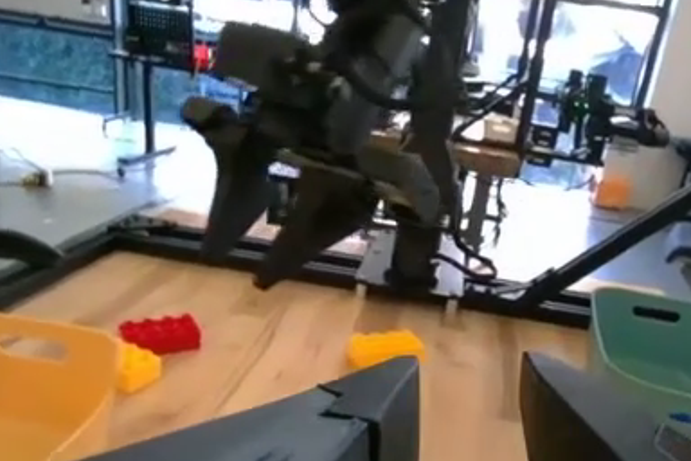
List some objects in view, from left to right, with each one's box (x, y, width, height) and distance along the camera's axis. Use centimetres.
yellow toy brick: [117, 342, 45, 52], 45.6 cm
red toy brick: [119, 313, 83, 42], 51.5 cm

